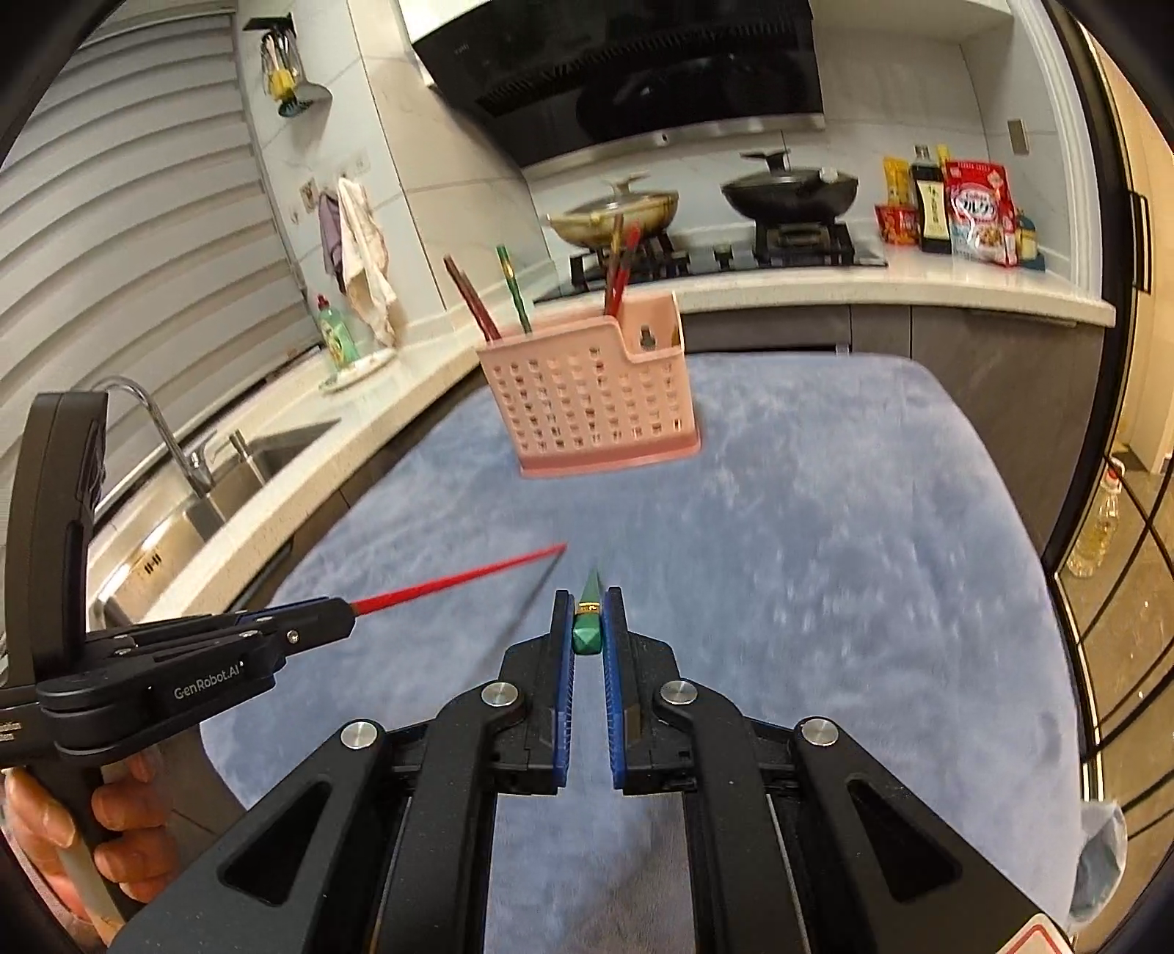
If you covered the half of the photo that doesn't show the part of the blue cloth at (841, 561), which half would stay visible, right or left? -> right
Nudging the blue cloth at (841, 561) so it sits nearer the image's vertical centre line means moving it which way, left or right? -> left
